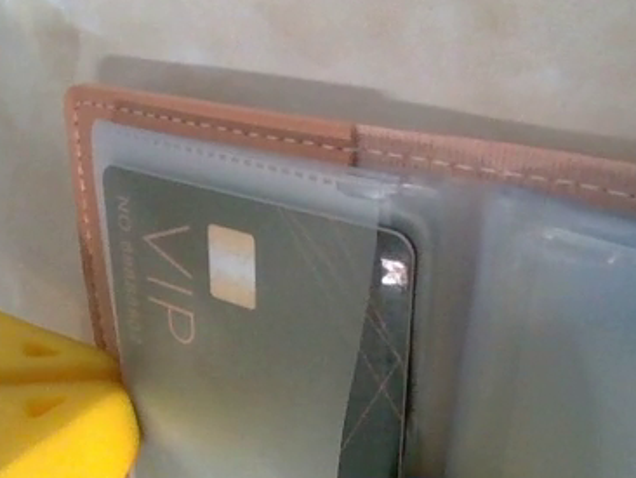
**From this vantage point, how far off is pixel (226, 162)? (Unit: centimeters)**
10.4 cm.

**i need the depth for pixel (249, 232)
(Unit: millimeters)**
103 mm.

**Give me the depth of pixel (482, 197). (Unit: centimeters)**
8.1 cm.

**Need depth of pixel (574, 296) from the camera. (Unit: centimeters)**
7.6 cm.

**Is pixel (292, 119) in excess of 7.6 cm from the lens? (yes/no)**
Yes.

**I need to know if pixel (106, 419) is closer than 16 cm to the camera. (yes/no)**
Yes.

